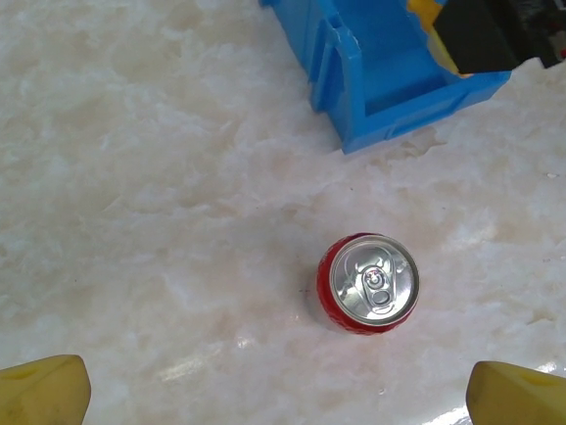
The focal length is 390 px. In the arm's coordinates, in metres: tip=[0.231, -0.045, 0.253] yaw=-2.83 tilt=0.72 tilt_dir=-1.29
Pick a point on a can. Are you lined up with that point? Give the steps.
Can: pixel (366, 274)
Going straight down, the gripper lands at: (267, 353)
Offset right in the image ≈ 0.057 m
Offset up in the image ≈ 0.049 m
Image right, in the arm's axes = (cos(yaw), sin(yaw)) = (cos(-2.83), sin(-2.83)) = (-0.952, -0.307)
Image up, in the arm's axes = (-sin(yaw), cos(yaw)) = (0.307, -0.952)
Move = offset right × image right + offset up × image up = 0.057 × (-0.952, -0.307) + 0.049 × (0.307, -0.952) = (-0.039, -0.064) m
Goal = tip + move = (0.231, -0.045) + (-0.039, -0.064) = (0.192, -0.109) m
Length of the move = √((-0.039)² + (-0.064)²) = 0.075 m
Lined up (within 0.02 m)? 0.075 ≥ 0.02, so no
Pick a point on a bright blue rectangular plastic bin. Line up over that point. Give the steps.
Bright blue rectangular plastic bin: pixel (380, 85)
Going straight down, the gripper lands at: (267, 353)
Offset right in the image ≈ 0.109 m
Offset up in the image ≈ 0.259 m
Image right, in the arm's axes = (cos(yaw), sin(yaw)) = (cos(-2.83), sin(-2.83)) = (-0.952, -0.307)
Image up, in the arm's axes = (-sin(yaw), cos(yaw)) = (0.307, -0.952)
Move = offset right × image right + offset up × image up = 0.109 × (-0.952, -0.307) + 0.259 × (0.307, -0.952) = (-0.024, -0.280) m
Goal = tip + move = (0.231, -0.045) + (-0.024, -0.280) = (0.207, -0.325) m
Length of the move = √((-0.024)² + (-0.280)²) = 0.281 m
Lined up already (within 0.02 m)? 0.281 ≥ 0.02, so no
